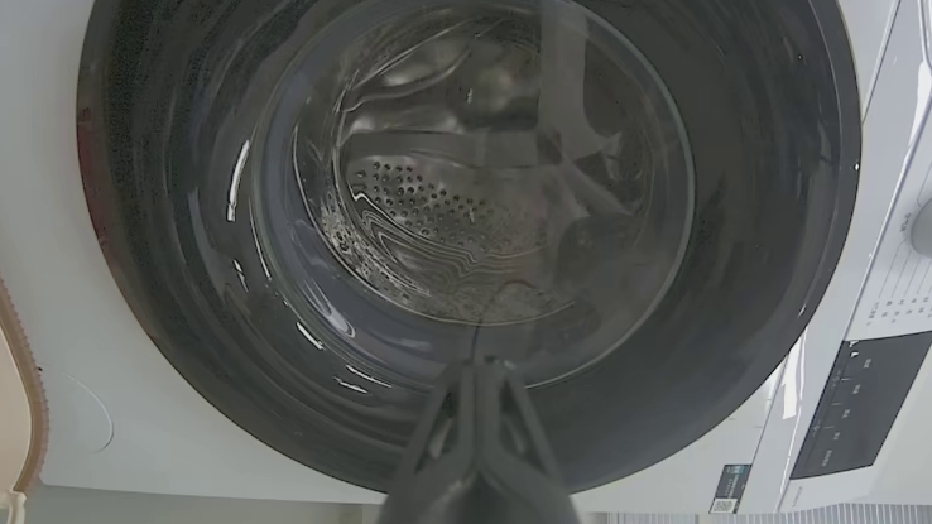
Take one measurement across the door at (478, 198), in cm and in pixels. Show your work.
True size ≈ 49.8 cm
Opposite edges: (87, 198), (854, 198)
Size in pixels = 854 - 87 = 767 px
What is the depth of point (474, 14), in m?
0.399
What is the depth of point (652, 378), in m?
0.485
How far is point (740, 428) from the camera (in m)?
0.539
